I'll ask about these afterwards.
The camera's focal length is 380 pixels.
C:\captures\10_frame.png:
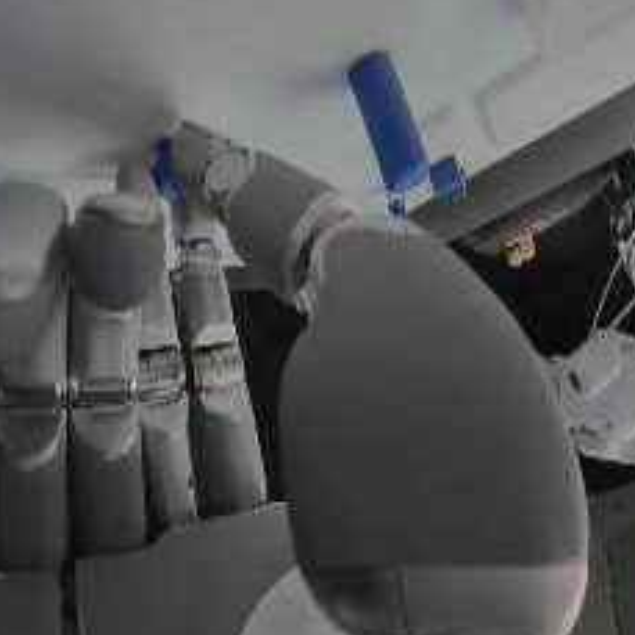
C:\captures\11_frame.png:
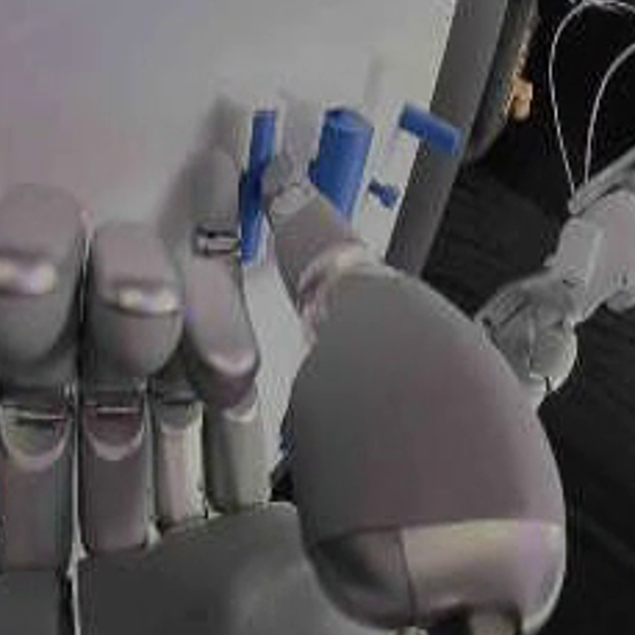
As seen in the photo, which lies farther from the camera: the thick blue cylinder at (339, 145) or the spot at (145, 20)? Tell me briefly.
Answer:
I'd go with the thick blue cylinder at (339, 145).
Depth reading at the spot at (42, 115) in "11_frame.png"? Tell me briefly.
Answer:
6.4 centimetres or so.
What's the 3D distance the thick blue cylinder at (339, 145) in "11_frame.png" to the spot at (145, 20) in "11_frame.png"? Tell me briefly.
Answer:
Straight line: 8.2 centimetres.
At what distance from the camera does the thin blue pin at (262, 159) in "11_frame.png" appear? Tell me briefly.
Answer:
12.3 centimetres.
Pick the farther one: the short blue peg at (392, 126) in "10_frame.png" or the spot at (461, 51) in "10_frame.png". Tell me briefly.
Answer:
The more distant is the spot at (461, 51) in "10_frame.png".
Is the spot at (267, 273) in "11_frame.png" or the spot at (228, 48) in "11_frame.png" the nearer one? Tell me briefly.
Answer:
Closer: the spot at (228, 48) in "11_frame.png"
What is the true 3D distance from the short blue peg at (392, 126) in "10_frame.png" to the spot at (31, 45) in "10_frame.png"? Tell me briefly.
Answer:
My estimate is 10.6 centimetres.
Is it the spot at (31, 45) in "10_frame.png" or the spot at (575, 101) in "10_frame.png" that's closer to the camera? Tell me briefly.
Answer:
the spot at (31, 45) in "10_frame.png"
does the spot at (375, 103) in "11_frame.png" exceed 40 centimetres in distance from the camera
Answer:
Nope.
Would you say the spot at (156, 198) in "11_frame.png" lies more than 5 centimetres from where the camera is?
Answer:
Yep.
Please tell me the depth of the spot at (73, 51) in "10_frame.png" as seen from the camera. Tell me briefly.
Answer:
That's 7.2 centimetres.
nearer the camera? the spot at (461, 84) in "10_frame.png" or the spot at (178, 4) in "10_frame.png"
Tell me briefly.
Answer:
The spot at (178, 4) in "10_frame.png", I think.
